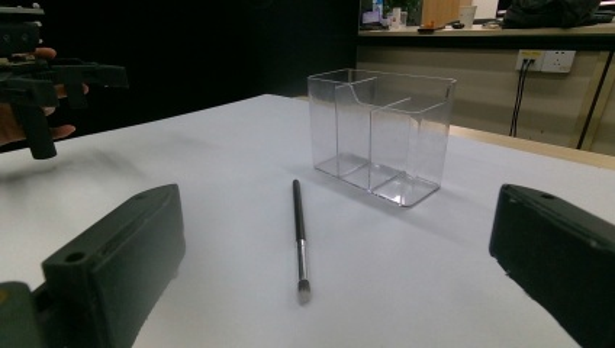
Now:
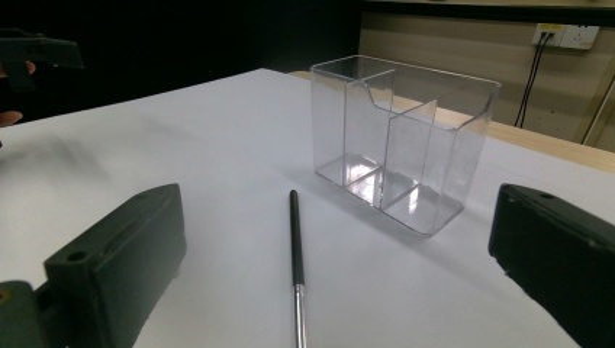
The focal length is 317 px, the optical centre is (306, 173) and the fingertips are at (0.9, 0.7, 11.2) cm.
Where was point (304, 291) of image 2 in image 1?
[306, 246]
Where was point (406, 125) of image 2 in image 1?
[384, 117]
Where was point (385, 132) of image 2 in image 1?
[368, 128]
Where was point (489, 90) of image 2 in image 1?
[446, 85]
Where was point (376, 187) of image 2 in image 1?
[366, 176]
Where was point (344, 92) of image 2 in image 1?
[333, 94]
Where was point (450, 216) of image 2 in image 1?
[427, 193]
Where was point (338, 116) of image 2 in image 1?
[331, 120]
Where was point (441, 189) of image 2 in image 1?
[419, 172]
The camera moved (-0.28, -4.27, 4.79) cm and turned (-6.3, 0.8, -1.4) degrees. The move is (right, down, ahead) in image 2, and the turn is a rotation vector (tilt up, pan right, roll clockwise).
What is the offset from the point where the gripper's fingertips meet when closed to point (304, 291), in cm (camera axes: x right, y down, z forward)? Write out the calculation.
Match in image 1: (306, 246)
Lens distortion: small
Without the rotation = (306, 246) rotated by (6.3, -0.8, 1.4) degrees = (300, 210)
Disparity in y = 210 − 291 = -81 px
Pixels from centre = 210 − 173 = 37 px
Depth = (focal length × move down − pixels from centre × move ahead) ÷ disparity = (317 × (-4.27) − 37 × 4.79) ÷ (-81) = (-1353.59 − 177.23) ÷ (-81) = -1530.82 ÷ (-81) = 18.9 cm
Right of the camera = (x − centre x) × depth ÷ focal length = (304 − 306) × 18.9 ÷ 317 = -0.1 cm
Down from the camera = (y − centre y) × depth ÷ focal length = (291 − 173) × 18.9 ÷ 317 = 7.0 cm
Offset = (right, down, depth) − fingertips = (-0.1, 7.0, 18.9) − (0.9, 0.7, 11.2) = (-1.0, 6.3, 7.7) cm
If I closed now, would that point be between the fingertips? no
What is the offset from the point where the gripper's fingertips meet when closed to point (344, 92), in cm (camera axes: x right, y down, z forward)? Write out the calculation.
Match in image 1: (333, 94)
Lens distortion: small
Without the rotation = (333, 94) rotated by (6.3, -0.8, 1.4) degrees = (332, 57)
Disparity in y = 57 − 92 = -35 px
Pixels from centre = 57 − 173 = -116 px
Depth = (focal length × move down − pixels from centre × move ahead) ÷ disparity = (317 × (-4.27) − (-116) × 4.79) ÷ (-35) = (-1353.59 − (-555.64)) ÷ (-35) = -797.95 ÷ (-35) = 22.8 cm
Right of the camera = (x − centre x) × depth ÷ focal length = (344 − 306) × 22.8 ÷ 317 = 2.7 cm
Down from the camera = (y − centre y) × depth ÷ focal length = (92 − 173) × 22.8 ÷ 317 = -5.8 cm
Offset = (right, down, depth) − fingertips = (2.7, -5.8, 22.8) − (0.9, 0.7, 11.2) = (1.8, -6.5, 11.6) cm
If I closed now, would that point be between the fingertips? no
